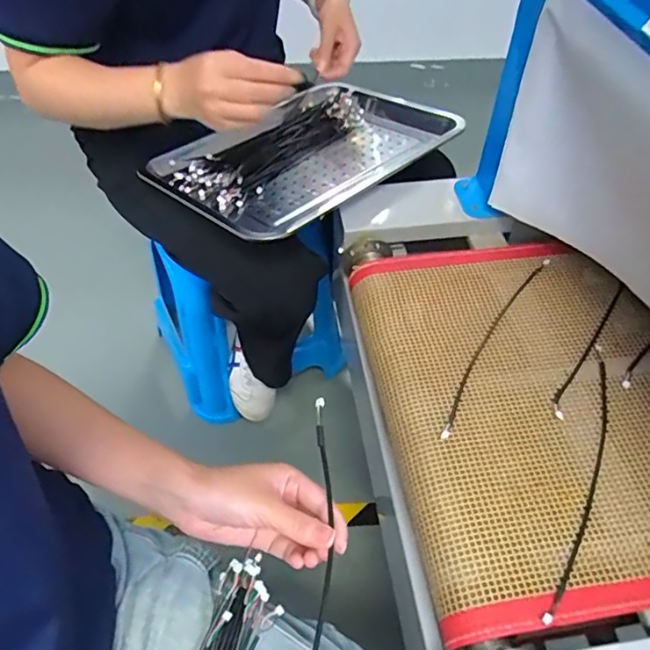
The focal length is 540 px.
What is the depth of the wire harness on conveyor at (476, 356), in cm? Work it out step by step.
Opposite edges: (542, 260), (440, 439)
Physical span ≈ 21.4 cm
Span in the image = √((542 - 440)² + (439 - 260)²) = 206 px
Distance from the camera = focal length · physical span / span in the image = 540 · 21.4 / 206 = 56.1 cm
